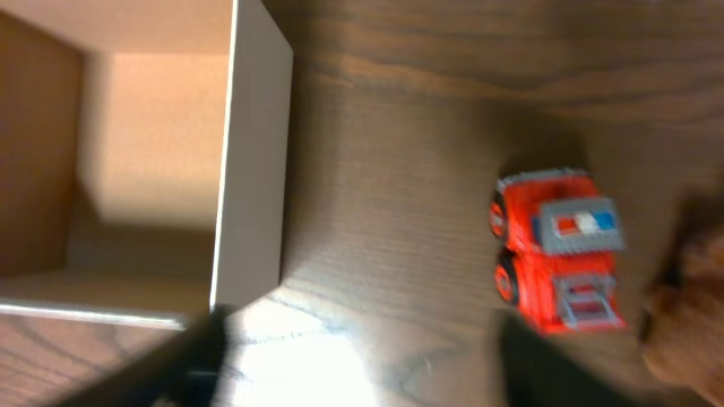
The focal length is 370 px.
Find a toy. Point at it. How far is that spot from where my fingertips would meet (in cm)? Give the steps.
Where the fingertips would meet: pixel (357, 336), depth ~ 9.5 cm
Toy: pixel (554, 222), depth ~ 19.5 cm
Forward = object depth - fingertip depth = 19.5 - 9.5 = 10.0 cm
Right of the fingertips ~ 10.5 cm
Down from the fingertips ~ -2.4 cm
Distance = sqrt(forward**2 + right**2 + down**2) = sqrt(10.0**2 + 10.5**2 + (-2.4)**2) = 14.7 cm
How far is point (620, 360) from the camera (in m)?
0.250
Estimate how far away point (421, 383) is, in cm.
26.6
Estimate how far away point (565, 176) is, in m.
0.224
